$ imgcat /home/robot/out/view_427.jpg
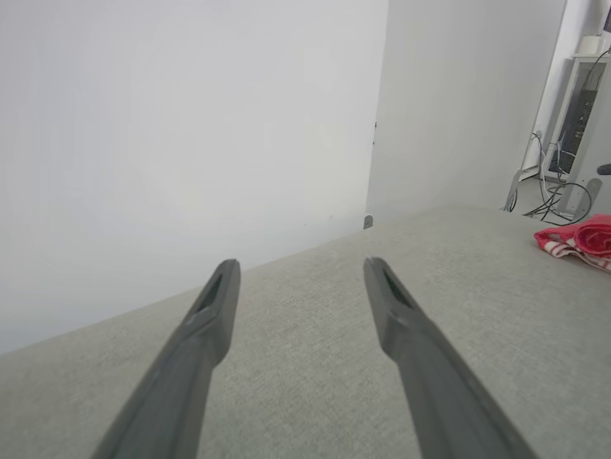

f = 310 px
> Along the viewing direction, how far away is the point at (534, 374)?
About 7.9 inches
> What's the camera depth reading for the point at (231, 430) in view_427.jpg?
About 6.7 inches
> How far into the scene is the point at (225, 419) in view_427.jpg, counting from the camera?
About 6.9 inches
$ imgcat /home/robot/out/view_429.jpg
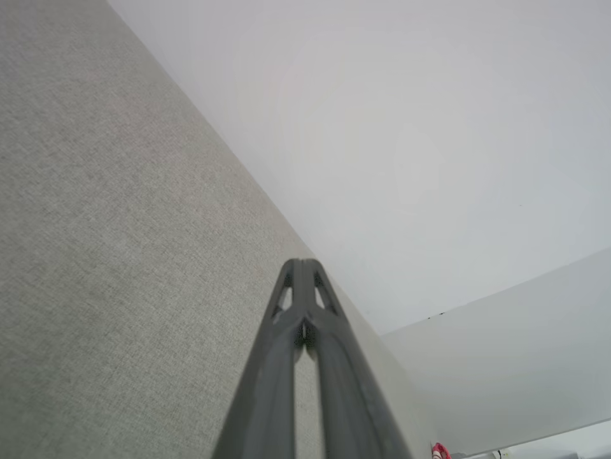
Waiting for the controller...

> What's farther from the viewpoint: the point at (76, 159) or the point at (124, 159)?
The point at (124, 159)
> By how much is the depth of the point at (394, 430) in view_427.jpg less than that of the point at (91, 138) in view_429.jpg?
1.6 inches
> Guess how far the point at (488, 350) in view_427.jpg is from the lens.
About 8.5 inches
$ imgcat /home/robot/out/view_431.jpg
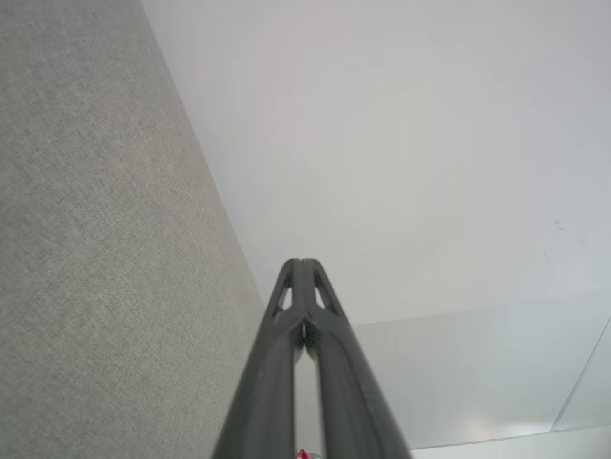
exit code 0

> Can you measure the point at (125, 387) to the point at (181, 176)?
About 6.8 inches
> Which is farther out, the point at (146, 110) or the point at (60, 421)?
The point at (146, 110)
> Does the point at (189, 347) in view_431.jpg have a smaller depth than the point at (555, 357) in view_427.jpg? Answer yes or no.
No
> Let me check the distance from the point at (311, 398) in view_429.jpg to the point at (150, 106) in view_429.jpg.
About 11.9 inches
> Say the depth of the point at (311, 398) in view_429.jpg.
About 11.0 inches
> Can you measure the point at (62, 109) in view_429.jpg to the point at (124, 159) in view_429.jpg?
About 1.9 inches
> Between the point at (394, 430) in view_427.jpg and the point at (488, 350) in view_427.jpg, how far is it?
About 3.7 inches
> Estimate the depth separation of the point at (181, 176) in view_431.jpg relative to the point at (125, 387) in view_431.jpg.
About 3.9 inches
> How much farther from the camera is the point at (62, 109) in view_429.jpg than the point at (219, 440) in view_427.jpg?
1.4 inches
